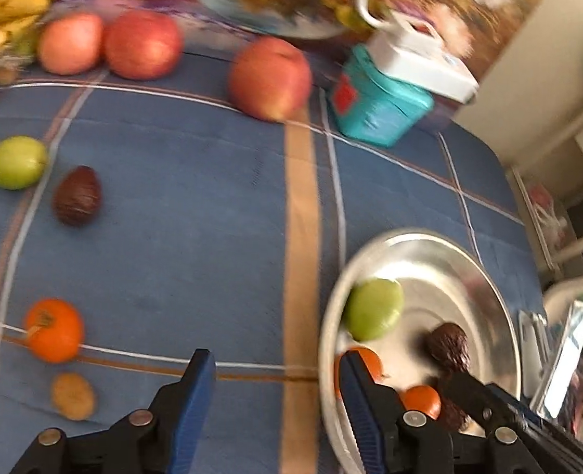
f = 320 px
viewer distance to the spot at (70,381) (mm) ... 124
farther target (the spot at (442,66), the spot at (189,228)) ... spot at (442,66)
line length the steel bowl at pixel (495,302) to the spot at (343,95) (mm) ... 256
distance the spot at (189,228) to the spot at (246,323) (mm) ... 73
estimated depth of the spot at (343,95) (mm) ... 305
